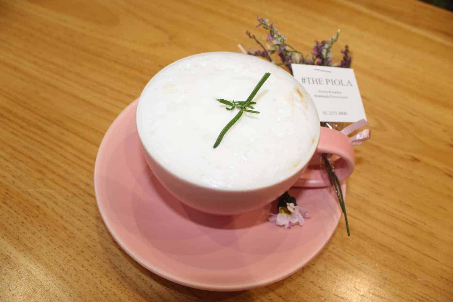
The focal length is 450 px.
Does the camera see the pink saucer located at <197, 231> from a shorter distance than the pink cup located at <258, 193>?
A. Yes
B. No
B.
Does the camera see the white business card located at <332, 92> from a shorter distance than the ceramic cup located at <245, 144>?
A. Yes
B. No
B.
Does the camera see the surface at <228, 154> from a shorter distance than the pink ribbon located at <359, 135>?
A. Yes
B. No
A.
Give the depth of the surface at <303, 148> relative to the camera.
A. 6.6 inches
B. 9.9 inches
B.
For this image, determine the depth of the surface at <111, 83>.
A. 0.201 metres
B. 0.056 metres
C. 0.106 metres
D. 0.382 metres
D.
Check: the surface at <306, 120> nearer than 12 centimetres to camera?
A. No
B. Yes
A.
